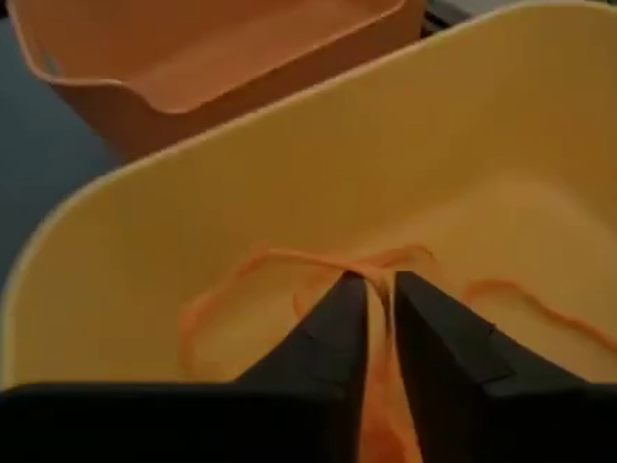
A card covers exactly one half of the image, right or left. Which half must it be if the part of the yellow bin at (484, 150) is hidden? right
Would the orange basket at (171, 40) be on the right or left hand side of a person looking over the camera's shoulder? left
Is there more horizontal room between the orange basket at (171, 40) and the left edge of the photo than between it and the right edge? no
